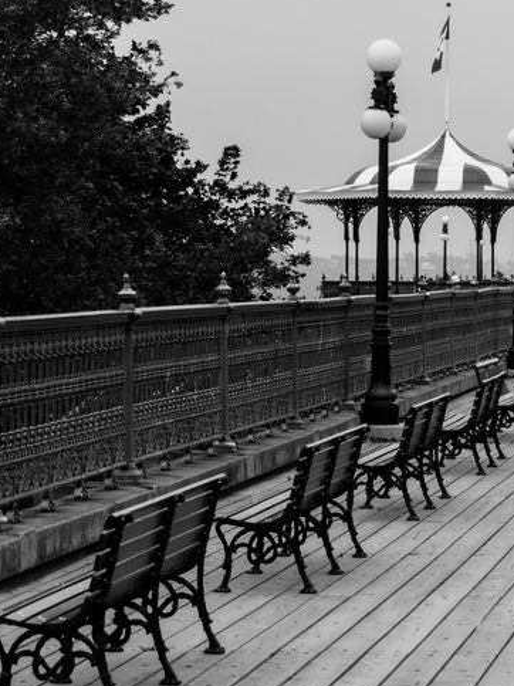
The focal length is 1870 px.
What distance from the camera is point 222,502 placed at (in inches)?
603

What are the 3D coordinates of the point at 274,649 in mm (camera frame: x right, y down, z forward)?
(88, 1512, 9232)

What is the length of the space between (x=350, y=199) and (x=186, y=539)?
47042 millimetres

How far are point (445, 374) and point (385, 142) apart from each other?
8262 mm

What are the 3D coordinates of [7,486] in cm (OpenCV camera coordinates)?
(-149, 86, 1119)

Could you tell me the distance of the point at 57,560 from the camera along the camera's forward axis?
11.6 meters

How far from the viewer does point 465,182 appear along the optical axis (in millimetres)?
58240

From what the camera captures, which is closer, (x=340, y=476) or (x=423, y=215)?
(x=340, y=476)

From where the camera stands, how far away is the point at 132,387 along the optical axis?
13473 mm

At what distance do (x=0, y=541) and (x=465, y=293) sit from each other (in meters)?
19.7

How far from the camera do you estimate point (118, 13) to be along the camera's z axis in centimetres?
3974

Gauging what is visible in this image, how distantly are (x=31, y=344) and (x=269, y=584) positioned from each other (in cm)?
205

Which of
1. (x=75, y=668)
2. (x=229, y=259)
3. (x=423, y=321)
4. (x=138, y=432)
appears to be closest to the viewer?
(x=75, y=668)

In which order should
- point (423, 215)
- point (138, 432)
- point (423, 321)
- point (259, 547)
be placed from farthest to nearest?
point (423, 215) → point (423, 321) → point (138, 432) → point (259, 547)

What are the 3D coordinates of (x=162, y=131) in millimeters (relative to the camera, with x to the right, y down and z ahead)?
(-2288, -5126, 45336)

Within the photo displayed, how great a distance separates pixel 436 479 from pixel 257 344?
2055 millimetres

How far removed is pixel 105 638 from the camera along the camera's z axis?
8.05m

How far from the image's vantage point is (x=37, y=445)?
1163 cm

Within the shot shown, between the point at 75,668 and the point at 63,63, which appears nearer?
the point at 75,668

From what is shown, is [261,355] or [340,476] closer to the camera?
[340,476]

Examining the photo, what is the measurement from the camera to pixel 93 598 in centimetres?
771

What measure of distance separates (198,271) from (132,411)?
99.9 ft

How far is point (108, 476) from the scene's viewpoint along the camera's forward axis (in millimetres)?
13195
